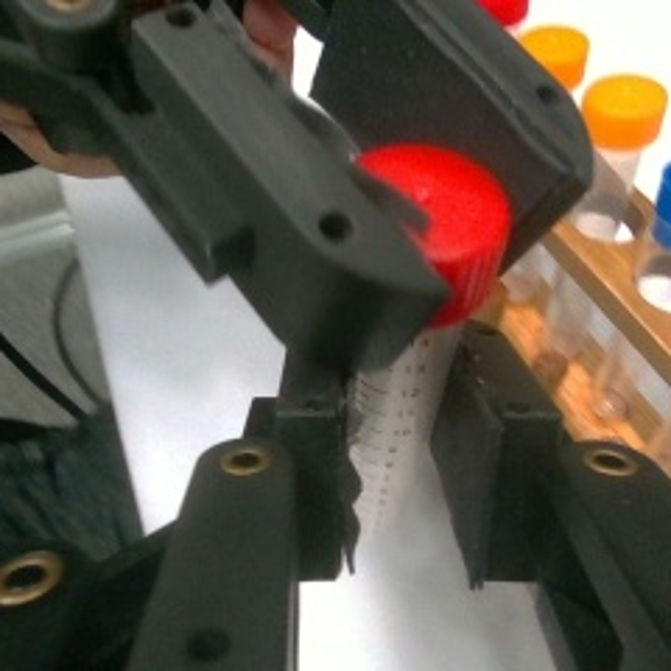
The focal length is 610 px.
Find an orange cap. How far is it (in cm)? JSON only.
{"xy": [622, 107], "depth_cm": 15.3}
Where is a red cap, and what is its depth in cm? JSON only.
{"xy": [471, 230], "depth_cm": 8.2}
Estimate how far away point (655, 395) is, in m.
0.244
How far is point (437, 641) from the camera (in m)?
0.197
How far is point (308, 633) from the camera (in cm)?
20.1
